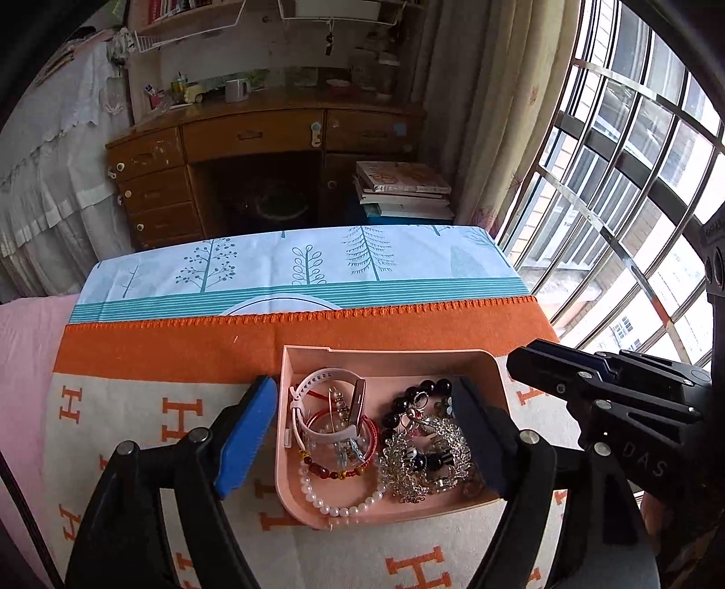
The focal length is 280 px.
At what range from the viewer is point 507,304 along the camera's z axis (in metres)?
0.324

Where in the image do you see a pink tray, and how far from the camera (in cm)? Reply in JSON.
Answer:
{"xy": [390, 356], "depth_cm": 21.6}

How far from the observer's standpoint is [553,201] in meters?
0.611

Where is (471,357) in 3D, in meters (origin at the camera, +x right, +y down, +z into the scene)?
(0.096, 0.043, 0.226)

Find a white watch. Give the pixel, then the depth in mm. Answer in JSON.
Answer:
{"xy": [317, 381], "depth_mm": 231}

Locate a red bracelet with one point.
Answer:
(370, 451)

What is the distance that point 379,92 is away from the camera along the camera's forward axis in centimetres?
87.2

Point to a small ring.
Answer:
(419, 400)

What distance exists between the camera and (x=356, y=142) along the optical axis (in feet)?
2.696

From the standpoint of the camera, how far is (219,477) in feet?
0.193

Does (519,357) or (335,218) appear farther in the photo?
(335,218)

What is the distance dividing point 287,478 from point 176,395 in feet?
0.445

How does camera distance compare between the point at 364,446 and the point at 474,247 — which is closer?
the point at 364,446

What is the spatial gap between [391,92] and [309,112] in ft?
1.275

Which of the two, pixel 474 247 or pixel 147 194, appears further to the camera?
pixel 147 194

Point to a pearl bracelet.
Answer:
(345,511)

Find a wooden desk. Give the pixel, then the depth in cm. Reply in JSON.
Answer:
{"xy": [254, 136], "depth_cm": 74.0}

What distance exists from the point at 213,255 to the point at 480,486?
0.393 m

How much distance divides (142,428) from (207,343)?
11.3 cm

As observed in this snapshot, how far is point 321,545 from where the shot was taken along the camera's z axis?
0.498ft

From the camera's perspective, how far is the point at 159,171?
0.721 m

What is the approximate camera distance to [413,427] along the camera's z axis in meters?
0.203

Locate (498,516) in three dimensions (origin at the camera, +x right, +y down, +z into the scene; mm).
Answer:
(120, 182, 170)
